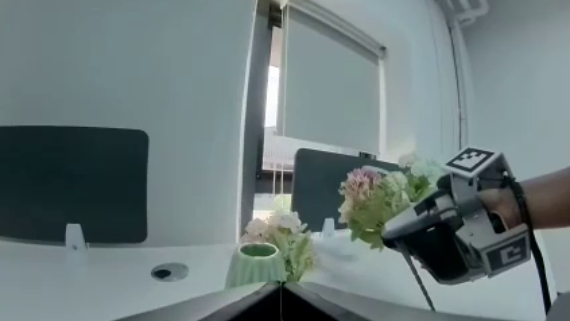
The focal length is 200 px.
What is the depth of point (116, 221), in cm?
35.3
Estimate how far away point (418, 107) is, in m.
0.96
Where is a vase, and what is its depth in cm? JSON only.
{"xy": [256, 262], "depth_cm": 13.8}
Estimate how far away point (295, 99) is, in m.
0.78
